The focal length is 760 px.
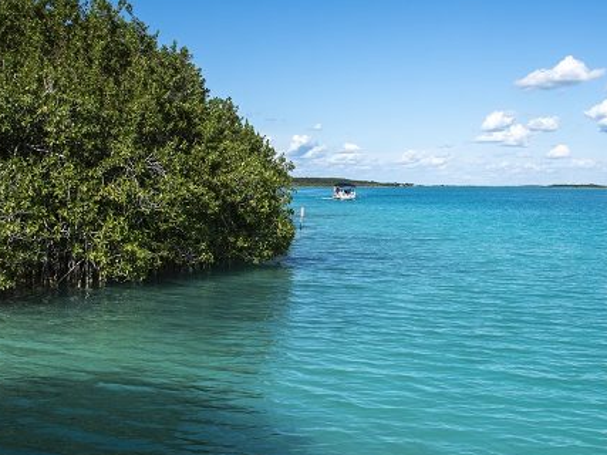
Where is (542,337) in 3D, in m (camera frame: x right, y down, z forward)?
(5.45, 2.51, 17.13)

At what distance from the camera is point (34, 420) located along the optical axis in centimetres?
1022

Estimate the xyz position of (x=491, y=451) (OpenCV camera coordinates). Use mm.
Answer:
(2368, 2825, 9487)

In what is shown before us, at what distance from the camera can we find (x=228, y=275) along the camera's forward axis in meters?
27.6

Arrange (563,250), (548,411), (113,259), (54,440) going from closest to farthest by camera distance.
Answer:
(54,440) < (548,411) < (113,259) < (563,250)

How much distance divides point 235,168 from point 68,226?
7428mm

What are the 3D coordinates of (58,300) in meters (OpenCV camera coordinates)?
(-6.37, 1.91, 20.05)

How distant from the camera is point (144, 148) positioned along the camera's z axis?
23.4 metres

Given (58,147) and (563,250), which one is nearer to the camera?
(58,147)

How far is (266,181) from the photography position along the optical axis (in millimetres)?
27169

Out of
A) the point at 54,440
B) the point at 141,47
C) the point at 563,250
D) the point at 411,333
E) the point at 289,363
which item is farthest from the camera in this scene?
the point at 563,250

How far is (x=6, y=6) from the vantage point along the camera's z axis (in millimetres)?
23866

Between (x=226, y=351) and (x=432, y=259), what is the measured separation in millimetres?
22421

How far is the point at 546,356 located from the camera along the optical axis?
15166 mm

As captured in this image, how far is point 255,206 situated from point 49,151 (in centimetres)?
865

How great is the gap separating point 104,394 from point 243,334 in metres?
5.55

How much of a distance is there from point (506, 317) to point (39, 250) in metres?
11.9

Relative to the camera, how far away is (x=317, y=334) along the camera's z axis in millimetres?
17086

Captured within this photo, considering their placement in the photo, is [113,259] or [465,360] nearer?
[465,360]

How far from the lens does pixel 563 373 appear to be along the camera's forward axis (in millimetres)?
13763

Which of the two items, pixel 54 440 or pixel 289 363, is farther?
pixel 289 363

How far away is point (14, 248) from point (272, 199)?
11814 mm

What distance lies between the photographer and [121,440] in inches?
376
